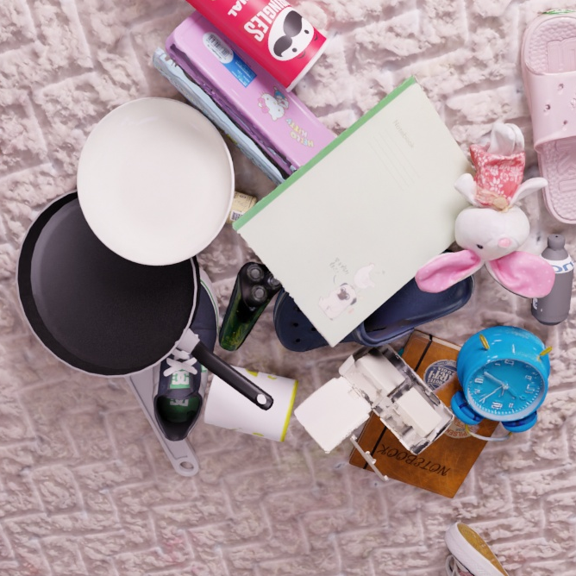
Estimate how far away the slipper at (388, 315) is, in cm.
94.1
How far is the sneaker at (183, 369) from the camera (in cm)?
98.8
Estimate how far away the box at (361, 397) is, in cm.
93.4
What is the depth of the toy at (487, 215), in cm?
86.4
